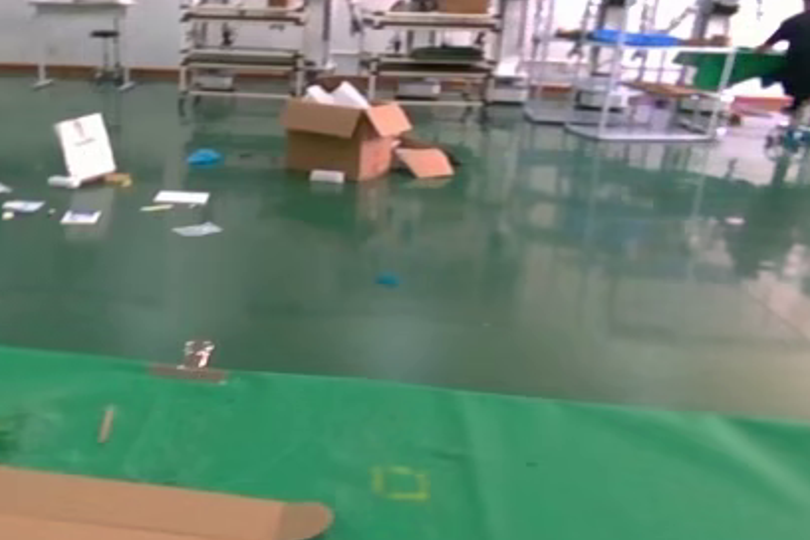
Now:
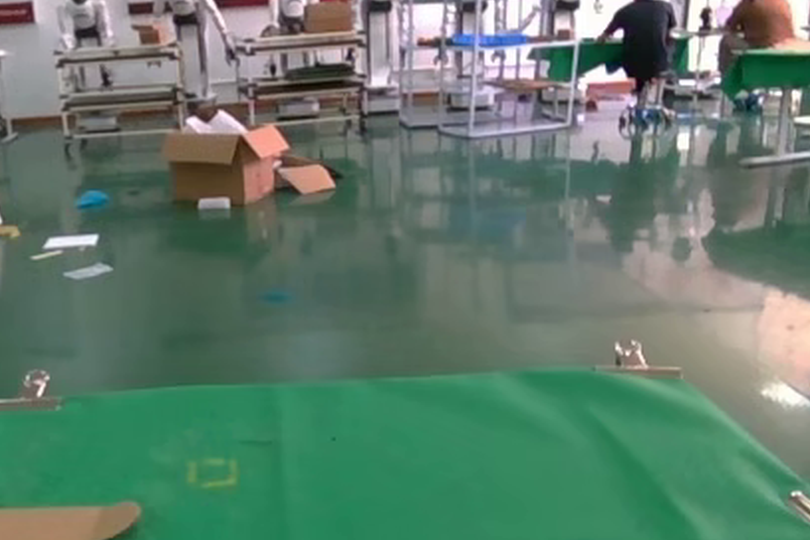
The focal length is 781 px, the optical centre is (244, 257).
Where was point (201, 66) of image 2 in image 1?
[324, 35]
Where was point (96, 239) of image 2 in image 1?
[206, 198]
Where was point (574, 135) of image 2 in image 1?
[712, 150]
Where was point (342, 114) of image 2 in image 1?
[463, 99]
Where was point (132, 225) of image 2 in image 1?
[241, 188]
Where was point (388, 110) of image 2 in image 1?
[512, 100]
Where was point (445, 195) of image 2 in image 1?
[561, 196]
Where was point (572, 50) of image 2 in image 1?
[725, 58]
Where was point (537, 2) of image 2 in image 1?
[691, 3]
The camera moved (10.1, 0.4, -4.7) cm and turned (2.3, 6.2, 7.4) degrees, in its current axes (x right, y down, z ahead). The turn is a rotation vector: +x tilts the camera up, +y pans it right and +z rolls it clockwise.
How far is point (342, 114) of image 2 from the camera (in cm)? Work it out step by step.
In image 1: (463, 99)
Lens distortion: small
With the camera's turn undone = (463, 99) rotated by (-2.3, -6.2, -7.4) degrees = (354, 114)
Disparity in x = 354 - 342 = 12 px
Pixels from centre = 354 - 244 = 110 px
Depth = (focal length * move right - pixels from centre * move ahead) / disparity = (781 * 10.1 - 110 * (-4.7)) / 12 = (7888.1 - (-517)) / 12 = 8405.1 / 12 = 700.4 cm
